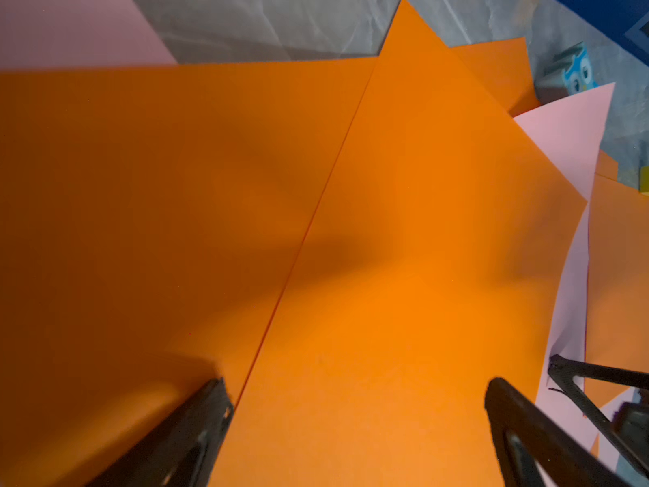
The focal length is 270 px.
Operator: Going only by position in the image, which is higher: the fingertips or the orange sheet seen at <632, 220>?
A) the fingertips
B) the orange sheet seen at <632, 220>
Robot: B
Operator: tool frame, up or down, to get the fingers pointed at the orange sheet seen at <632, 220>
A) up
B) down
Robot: B
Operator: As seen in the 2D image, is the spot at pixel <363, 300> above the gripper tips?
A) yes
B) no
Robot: A
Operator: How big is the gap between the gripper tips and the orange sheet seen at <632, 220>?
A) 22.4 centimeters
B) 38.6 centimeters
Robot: B
